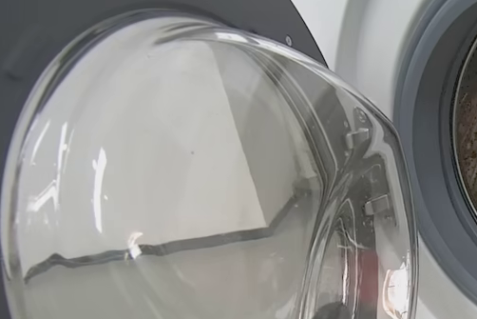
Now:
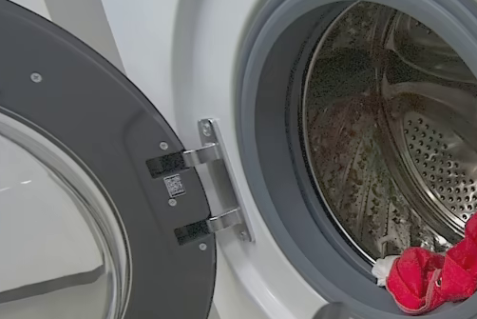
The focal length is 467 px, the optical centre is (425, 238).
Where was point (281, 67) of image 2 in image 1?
[447, 48]
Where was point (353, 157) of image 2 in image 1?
out of view
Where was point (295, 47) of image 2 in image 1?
[464, 28]
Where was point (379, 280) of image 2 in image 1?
out of view
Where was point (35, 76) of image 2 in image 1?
hidden
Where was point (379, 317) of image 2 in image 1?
out of view
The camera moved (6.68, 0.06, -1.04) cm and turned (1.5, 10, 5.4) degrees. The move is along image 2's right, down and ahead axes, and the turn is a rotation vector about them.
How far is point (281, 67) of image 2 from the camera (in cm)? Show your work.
Same point in image 1: (447, 48)
Lens distortion: small
With the camera's turn undone = (447, 48) rotated by (-1.5, -10, -5.4) degrees = (348, 63)
Parallax in x = 348 − 281 = 67 px
Pixels from centre = 348 − 425 = -77 px
Depth = (focal length × move right − pixels from centre × move ahead) ÷ parallax = (467 × 6.68 − (-77) × (-1.04)) ÷ 67 = (3119.56 − 80.08) ÷ 67 = 3039.48 ÷ 67 = 45.4 cm
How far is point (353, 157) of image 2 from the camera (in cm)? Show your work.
Same point in image 1: out of view, so can't triangulate
Depth by eye ≈ 69.5 cm
